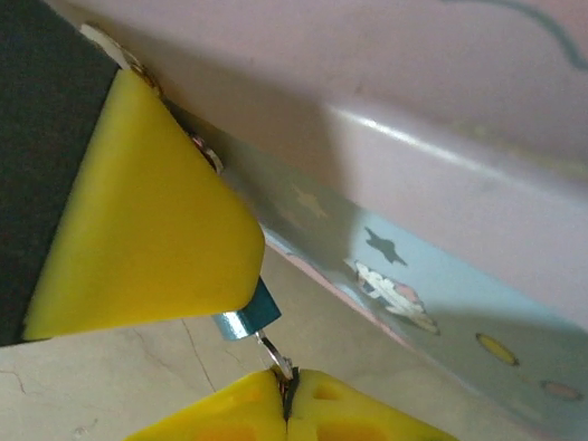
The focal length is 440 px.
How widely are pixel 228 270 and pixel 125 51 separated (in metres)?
0.04

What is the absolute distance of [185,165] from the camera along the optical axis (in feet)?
0.21

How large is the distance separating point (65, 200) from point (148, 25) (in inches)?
1.16

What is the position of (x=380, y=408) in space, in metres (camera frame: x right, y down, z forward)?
(0.015, 0.032, 0.074)

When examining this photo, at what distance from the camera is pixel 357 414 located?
7.2 centimetres

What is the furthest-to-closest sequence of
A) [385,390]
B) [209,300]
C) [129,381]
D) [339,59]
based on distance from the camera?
1. [129,381]
2. [385,390]
3. [209,300]
4. [339,59]

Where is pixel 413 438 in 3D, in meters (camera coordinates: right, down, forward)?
(0.018, 0.032, 0.065)

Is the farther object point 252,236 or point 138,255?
point 252,236

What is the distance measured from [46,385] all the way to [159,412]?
0.06 m

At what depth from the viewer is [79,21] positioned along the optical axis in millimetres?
77

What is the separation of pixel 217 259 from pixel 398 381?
6.8 cm

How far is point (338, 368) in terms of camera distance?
0.400 feet

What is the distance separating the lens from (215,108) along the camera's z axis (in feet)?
0.22

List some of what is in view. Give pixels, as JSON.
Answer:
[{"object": "key", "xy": [277, 356]}, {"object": "tin box", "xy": [485, 286]}]

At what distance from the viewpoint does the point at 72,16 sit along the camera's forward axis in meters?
0.08

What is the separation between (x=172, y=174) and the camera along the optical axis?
0.06 metres

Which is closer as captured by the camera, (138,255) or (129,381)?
(138,255)

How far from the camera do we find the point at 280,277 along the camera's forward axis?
0.463ft
